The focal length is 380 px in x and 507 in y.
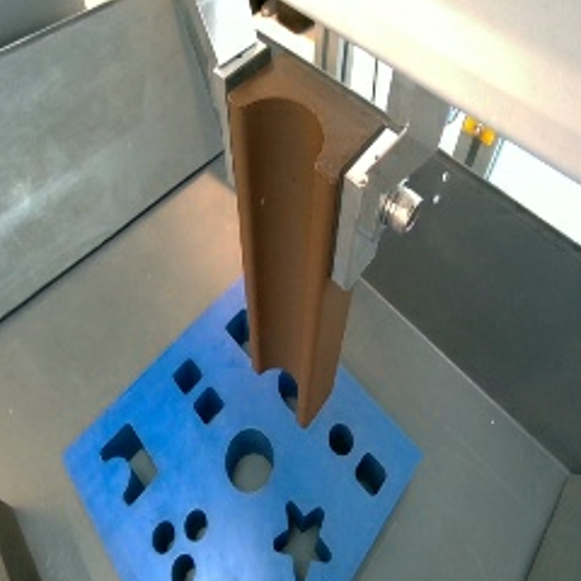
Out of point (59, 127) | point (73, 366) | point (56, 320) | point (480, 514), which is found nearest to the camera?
point (480, 514)

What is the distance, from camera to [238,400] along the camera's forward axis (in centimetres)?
34.7

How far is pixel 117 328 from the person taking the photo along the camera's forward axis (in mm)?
437

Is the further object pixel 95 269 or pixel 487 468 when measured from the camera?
pixel 95 269

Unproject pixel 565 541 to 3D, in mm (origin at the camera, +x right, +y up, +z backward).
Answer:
(230, -158, -323)

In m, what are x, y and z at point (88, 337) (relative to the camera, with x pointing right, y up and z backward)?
(-0.236, -0.041, -0.430)

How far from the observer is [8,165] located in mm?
443

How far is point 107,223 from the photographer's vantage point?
0.497 metres

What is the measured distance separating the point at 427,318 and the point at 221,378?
0.770ft

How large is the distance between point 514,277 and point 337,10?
12.60 inches

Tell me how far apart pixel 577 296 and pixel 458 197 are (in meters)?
0.110

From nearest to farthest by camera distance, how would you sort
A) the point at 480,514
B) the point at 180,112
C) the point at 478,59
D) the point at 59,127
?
the point at 478,59 < the point at 480,514 < the point at 59,127 < the point at 180,112

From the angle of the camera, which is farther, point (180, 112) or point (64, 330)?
point (180, 112)

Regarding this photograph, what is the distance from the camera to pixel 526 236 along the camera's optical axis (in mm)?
320

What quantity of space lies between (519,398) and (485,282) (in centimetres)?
10.1

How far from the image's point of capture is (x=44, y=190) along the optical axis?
462 millimetres

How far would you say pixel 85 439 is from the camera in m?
0.325

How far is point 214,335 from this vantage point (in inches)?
14.88

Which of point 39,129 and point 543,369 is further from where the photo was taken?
point 39,129

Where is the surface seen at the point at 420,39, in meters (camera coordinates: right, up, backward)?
(0.025, 0.037, -0.074)

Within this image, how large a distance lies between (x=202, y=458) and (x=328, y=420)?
0.371ft

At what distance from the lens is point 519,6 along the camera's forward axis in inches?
2.47

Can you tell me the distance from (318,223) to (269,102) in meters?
0.035
